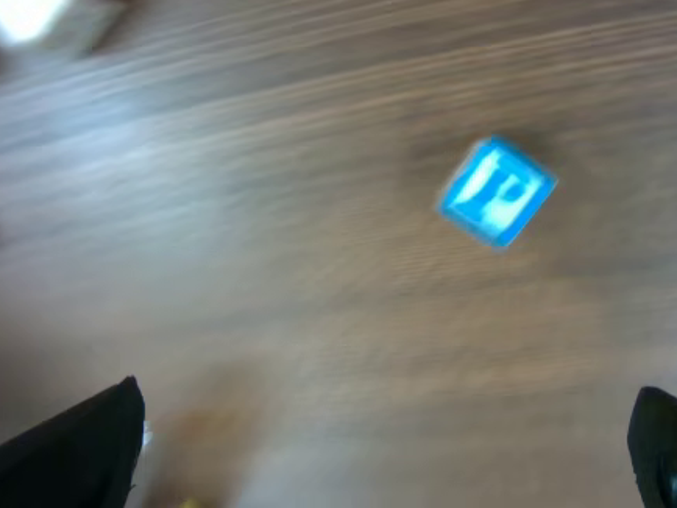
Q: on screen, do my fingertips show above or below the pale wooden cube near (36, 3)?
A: In the frame, the fingertips are below the pale wooden cube near (36, 3).
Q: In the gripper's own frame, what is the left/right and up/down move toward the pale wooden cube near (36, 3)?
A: Move 13.0 centimetres to the left and 6.9 centimetres up.
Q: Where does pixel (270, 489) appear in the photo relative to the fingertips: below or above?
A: In the photo, pixel (270, 489) is below the fingertips.
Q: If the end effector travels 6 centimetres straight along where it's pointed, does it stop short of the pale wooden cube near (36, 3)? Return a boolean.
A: true
